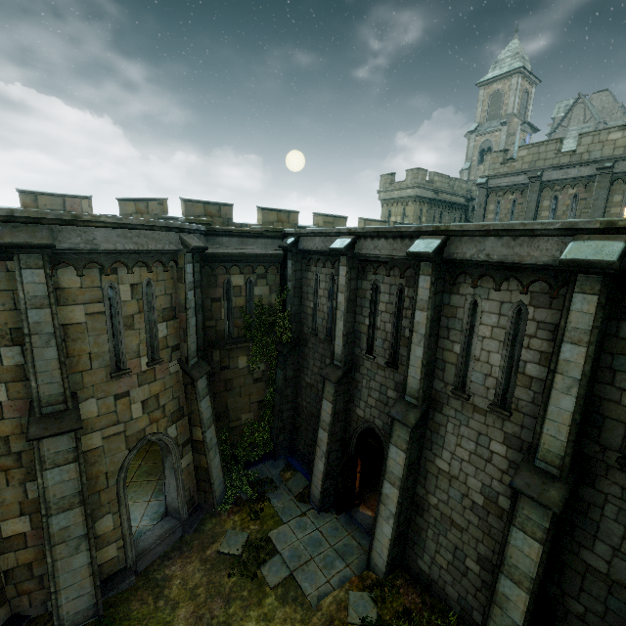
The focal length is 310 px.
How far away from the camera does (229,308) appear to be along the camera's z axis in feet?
42.4

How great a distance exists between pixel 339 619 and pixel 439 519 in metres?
3.67

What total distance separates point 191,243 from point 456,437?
9.46m

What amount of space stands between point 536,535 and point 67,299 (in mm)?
11500

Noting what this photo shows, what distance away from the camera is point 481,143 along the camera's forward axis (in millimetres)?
42094

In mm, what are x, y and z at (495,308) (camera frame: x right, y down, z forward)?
(4168, -101, 7152)

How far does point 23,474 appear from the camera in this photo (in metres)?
7.76

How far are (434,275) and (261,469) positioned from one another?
36.9 feet

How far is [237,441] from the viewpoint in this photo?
13.7m

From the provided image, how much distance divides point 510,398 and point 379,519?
5.43m

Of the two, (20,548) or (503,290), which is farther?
(20,548)

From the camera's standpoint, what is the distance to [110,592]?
8883mm

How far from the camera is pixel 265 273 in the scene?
13.5m

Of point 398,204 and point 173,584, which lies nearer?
point 173,584

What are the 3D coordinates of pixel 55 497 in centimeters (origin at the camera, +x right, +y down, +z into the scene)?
(-629, 450, 764)

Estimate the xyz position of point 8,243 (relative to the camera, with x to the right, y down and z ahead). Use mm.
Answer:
(-6183, -1419, 6352)

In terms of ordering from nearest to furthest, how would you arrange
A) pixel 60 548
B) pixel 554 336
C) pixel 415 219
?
1. pixel 554 336
2. pixel 60 548
3. pixel 415 219

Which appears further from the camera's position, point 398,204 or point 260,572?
point 398,204

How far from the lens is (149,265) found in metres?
8.95

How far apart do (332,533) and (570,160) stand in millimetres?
22462

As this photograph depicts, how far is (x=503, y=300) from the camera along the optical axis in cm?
700

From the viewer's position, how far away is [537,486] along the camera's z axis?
6109 millimetres

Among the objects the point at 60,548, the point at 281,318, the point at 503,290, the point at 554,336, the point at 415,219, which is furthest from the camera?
the point at 415,219
